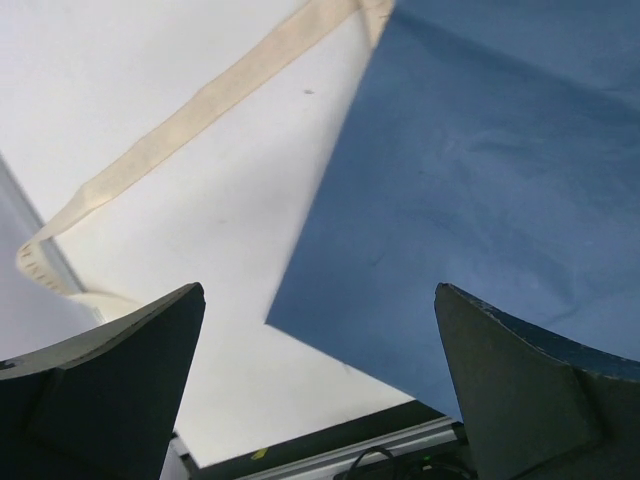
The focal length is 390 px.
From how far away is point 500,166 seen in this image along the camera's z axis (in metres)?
0.271

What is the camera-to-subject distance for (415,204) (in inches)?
11.37

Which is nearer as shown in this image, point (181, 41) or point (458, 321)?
point (458, 321)

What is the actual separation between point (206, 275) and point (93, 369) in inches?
10.67

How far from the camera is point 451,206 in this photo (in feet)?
0.933

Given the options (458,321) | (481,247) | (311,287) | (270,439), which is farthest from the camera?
(270,439)

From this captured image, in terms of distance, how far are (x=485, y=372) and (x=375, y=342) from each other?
228 millimetres

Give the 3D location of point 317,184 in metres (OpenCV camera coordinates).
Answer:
(-0.009, -0.051, 0.301)

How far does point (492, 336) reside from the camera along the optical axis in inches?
3.82

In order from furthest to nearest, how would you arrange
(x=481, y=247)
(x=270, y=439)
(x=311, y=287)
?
(x=270, y=439), (x=311, y=287), (x=481, y=247)

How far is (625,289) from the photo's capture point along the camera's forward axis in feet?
0.909

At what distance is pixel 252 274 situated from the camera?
1.088 feet

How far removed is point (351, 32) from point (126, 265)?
276 millimetres

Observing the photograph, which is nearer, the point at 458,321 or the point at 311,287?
the point at 458,321

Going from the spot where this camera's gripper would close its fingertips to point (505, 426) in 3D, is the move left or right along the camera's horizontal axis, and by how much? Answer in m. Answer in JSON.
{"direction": "right", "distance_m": 0.043}

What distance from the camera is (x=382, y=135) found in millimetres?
281

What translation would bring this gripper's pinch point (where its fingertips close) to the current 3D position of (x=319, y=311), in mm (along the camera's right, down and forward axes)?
(-6, 34, 177)

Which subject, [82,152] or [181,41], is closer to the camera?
[181,41]

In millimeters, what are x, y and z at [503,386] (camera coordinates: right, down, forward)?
(41, 32, 91)

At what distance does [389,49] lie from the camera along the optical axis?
264mm

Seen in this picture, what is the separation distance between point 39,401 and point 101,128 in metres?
0.325

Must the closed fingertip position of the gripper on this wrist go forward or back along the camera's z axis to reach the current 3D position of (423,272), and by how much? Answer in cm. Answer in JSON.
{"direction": "forward", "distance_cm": 15.2}

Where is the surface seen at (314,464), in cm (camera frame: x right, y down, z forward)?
(-1.4, 20.7, 37.4)

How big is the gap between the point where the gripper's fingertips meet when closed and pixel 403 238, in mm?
161

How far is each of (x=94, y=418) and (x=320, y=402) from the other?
29.8 centimetres

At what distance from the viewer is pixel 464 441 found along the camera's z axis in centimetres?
34.2

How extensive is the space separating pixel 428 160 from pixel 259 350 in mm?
217
